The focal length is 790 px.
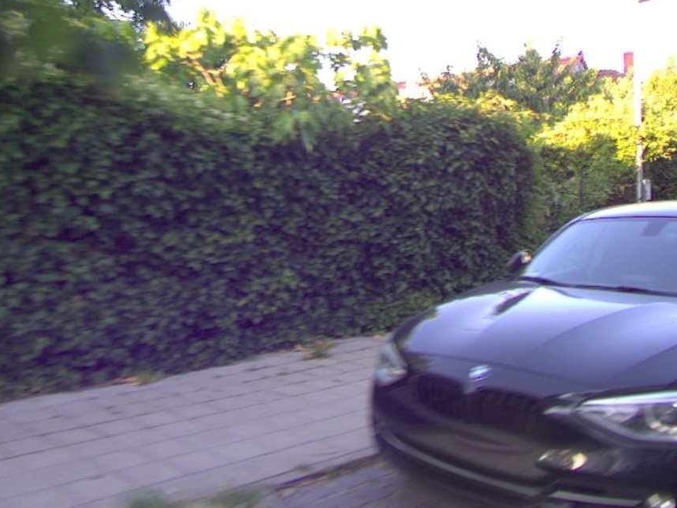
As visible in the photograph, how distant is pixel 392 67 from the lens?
27.8ft

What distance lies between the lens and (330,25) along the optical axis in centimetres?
832

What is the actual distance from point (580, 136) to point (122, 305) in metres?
9.93

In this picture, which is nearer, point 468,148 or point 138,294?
point 138,294

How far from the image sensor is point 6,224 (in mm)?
5494

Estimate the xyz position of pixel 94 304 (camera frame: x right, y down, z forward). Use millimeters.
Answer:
(-1893, 371, 6043)

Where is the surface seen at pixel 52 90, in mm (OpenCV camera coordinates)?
(-2116, -1157, 5605)

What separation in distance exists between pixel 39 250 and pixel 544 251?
3.55 metres

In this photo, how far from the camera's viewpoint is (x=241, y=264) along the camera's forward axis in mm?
7261

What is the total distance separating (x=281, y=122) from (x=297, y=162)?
1.92 feet

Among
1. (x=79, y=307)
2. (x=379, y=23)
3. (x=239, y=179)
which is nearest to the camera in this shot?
(x=79, y=307)

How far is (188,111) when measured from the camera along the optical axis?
6.51 meters

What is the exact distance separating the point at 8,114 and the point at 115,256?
1642mm

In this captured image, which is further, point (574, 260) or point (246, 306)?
point (246, 306)

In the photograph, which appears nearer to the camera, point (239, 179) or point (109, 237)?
point (109, 237)

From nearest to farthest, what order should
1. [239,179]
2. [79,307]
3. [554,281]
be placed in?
[554,281] → [79,307] → [239,179]

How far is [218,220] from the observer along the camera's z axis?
6.97m

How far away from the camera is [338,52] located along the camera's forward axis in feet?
29.0

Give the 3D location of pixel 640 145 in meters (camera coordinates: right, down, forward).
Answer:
(4.95, -1.73, 13.31)

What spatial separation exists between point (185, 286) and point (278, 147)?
1536 mm

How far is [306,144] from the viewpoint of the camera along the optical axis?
7.58m

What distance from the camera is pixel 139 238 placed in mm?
6340

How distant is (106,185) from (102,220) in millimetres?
308
